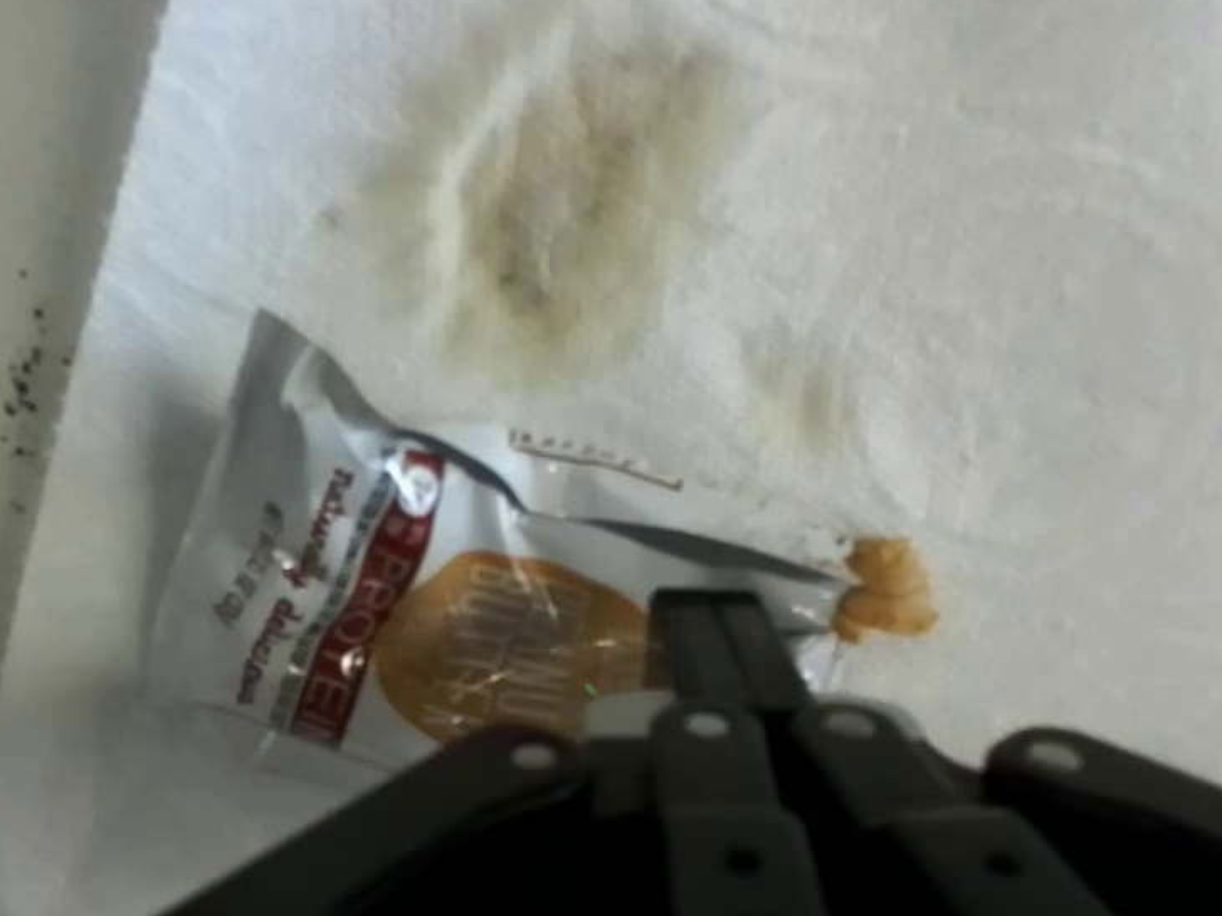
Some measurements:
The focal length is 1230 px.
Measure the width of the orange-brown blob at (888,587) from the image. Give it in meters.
0.013
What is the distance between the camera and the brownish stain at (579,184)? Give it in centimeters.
16.7
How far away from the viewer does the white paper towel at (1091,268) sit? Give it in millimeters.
167
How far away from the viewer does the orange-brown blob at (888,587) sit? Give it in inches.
7.0
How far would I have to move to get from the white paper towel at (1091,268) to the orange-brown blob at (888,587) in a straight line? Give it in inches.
2.0
